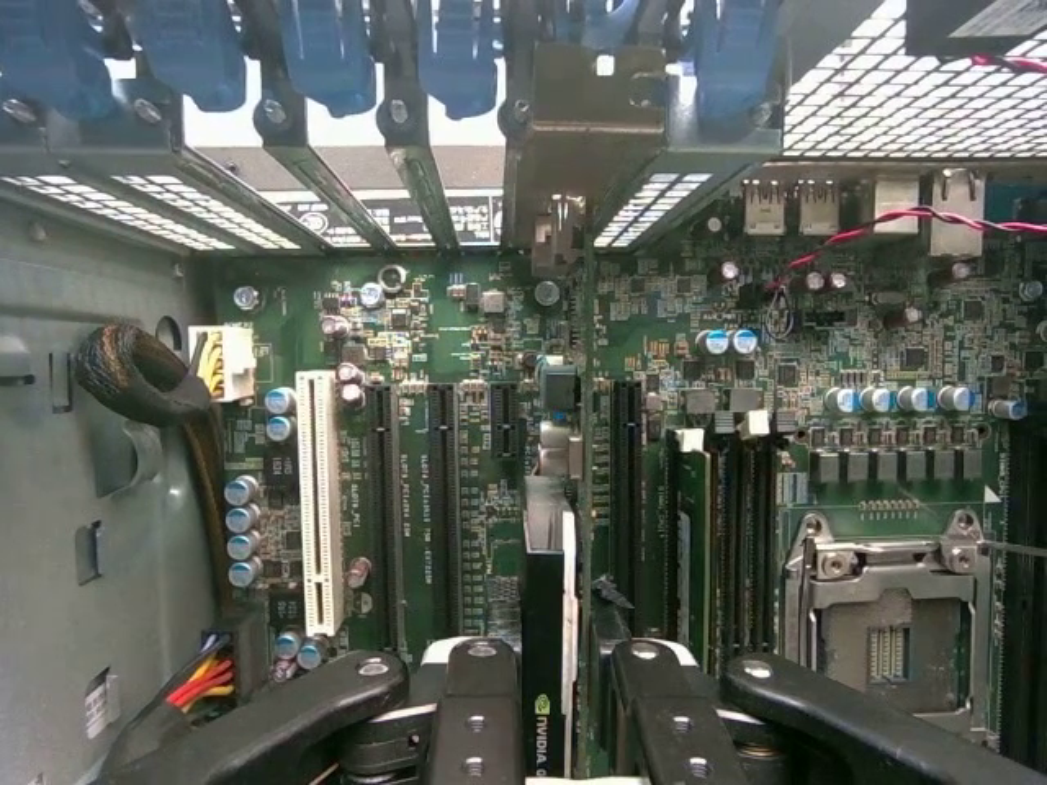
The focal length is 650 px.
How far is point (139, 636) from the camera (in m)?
0.178
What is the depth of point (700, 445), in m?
0.203
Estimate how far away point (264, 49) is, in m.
0.100
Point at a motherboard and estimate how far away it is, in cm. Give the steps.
Pixel: (769, 440)
Edge pixels: (228, 513), (1008, 455)
Size in pixels = sqrt((1008 - 228)^2 + (513 - 455)^2) = 782 px
Real size ≈ 27.2 cm
Distance from the camera = focal length * real size / size in pixels = 650 * 27.2 / 782 = 22.6 cm
